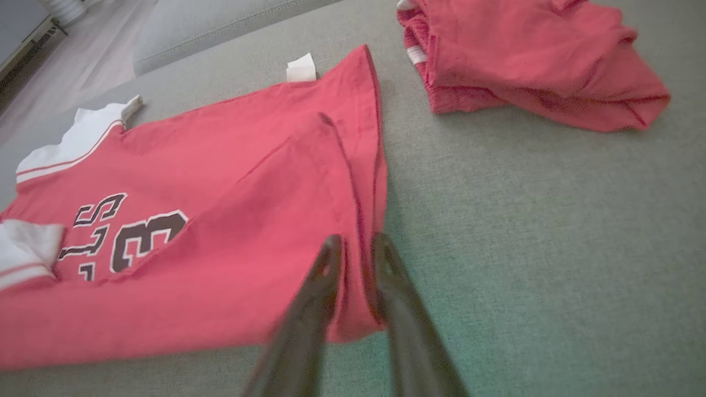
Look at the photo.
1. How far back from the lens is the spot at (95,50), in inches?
Around 66.5 inches
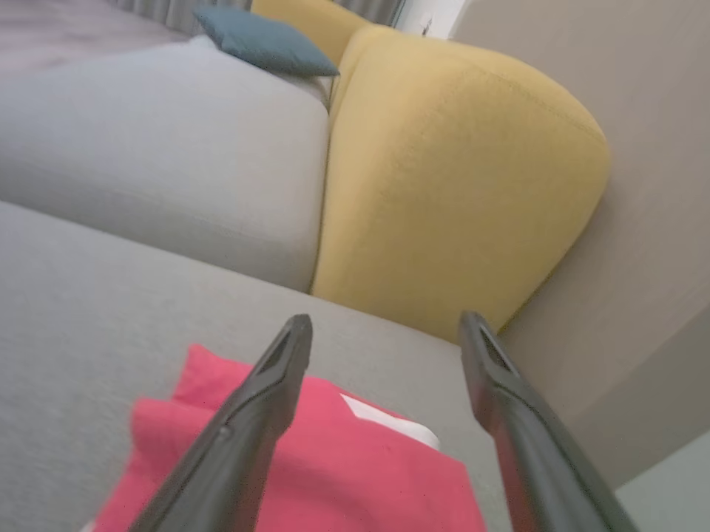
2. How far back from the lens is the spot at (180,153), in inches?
Around 23.2 inches
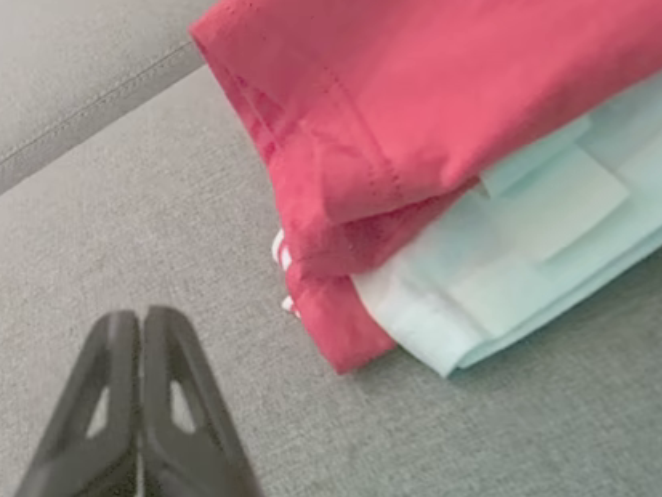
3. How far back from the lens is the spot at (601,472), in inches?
Around 6.9 inches
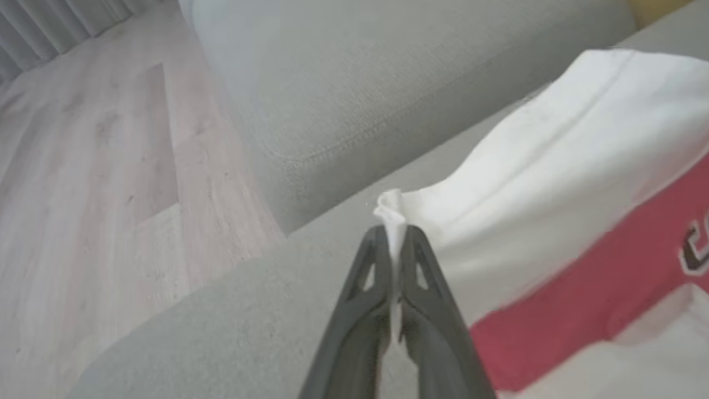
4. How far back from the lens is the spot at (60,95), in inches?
Around 88.2 inches
